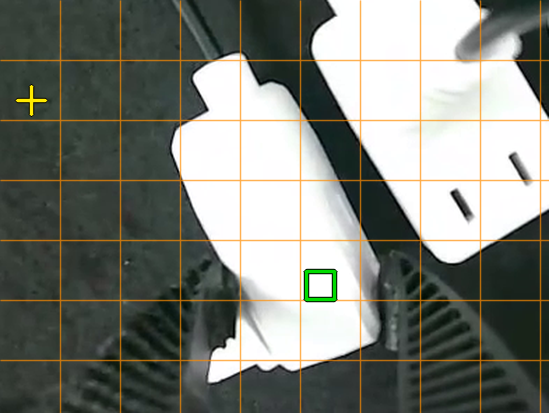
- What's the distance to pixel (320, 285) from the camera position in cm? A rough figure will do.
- 11 cm or so.
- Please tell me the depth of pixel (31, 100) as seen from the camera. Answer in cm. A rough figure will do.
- I'd say 13 cm.
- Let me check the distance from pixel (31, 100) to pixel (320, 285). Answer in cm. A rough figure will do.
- My estimate is 7 cm.
